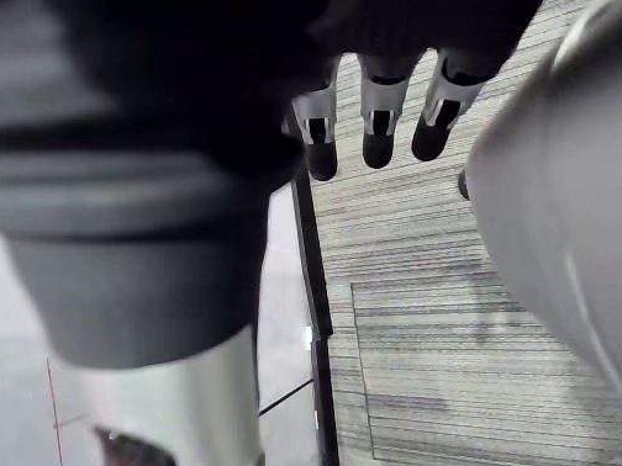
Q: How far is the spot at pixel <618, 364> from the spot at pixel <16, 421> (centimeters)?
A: It comes to 41.0cm.
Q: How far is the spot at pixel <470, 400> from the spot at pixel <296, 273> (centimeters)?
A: It comes to 36.0cm.
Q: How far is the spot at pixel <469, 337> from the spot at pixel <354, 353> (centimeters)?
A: It comes to 21.4cm.
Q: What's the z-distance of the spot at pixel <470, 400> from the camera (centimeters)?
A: Somewhere near 58.6cm.
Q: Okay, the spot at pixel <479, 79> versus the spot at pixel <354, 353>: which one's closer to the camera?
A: Going with the spot at pixel <479, 79>.
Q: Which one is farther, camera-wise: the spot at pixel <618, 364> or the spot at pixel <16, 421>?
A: The spot at pixel <16, 421> is deeper.
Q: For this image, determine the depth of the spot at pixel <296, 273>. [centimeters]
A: Around 68.8cm.
